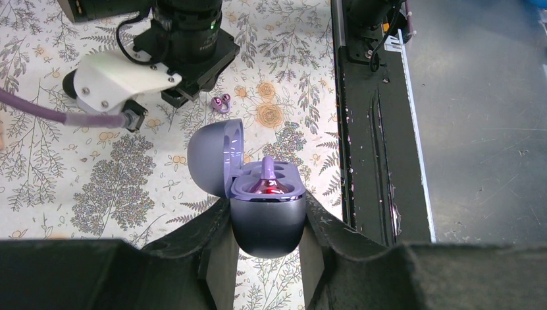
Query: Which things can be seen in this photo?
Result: There is a small open case, a pair of dark gripper fingers, a floral-patterned covering, a tiny shiny dark red object, a black and white device with a cable, a black frame and a grey floor.
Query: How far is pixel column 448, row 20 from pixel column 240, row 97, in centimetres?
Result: 47.3 centimetres
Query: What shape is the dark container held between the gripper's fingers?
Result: It is rounded, with a smooth curved body.
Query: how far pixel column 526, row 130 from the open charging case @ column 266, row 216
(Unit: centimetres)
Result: 64.5 centimetres
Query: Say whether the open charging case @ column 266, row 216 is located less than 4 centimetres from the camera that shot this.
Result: no
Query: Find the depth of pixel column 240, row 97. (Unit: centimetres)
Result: 42.0 centimetres
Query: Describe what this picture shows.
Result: A gripper holds a small, dark, open case with a hinged lid above a white floral-patterned surface, with dark equipment and a grey floor around it.
